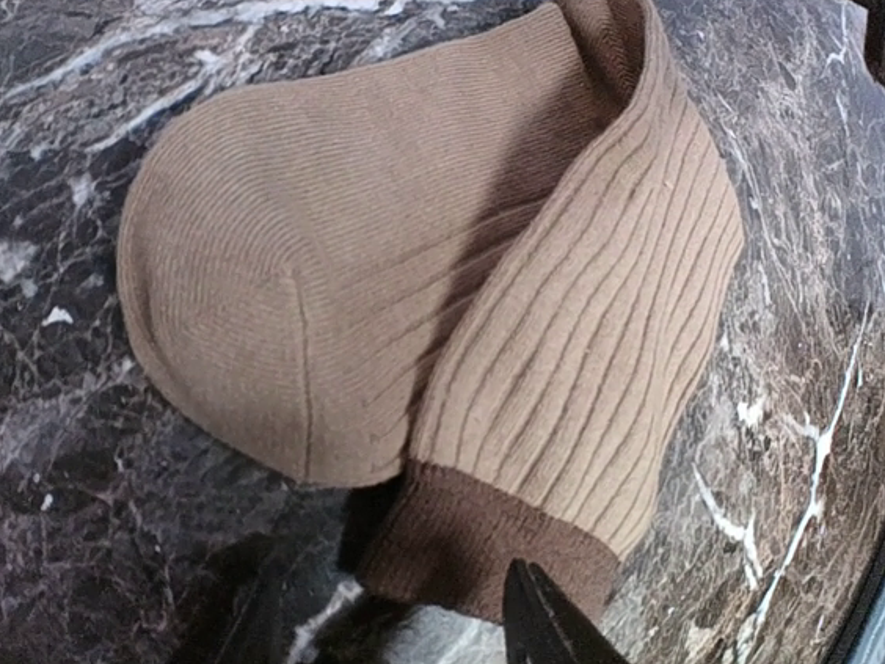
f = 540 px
[INFO] EE-frame delta to the tan sock at (317, 226): 14 millimeters left, then 58 millimeters up, then 35 millimeters forward
[INFO] forward TCP travel left to the dark brown cuff at (446, 545): 11 millimeters
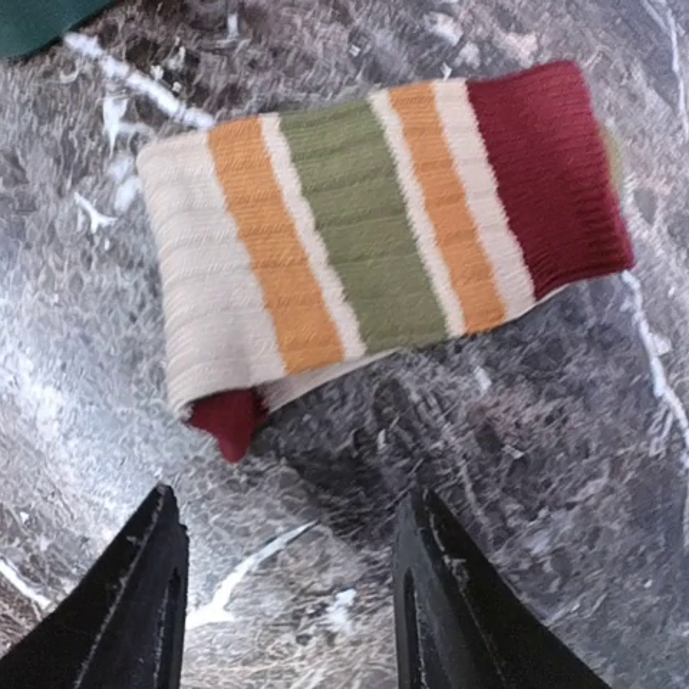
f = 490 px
[INFO] forward TCP travel left to the striped sock at (332, 237): 81 millimeters
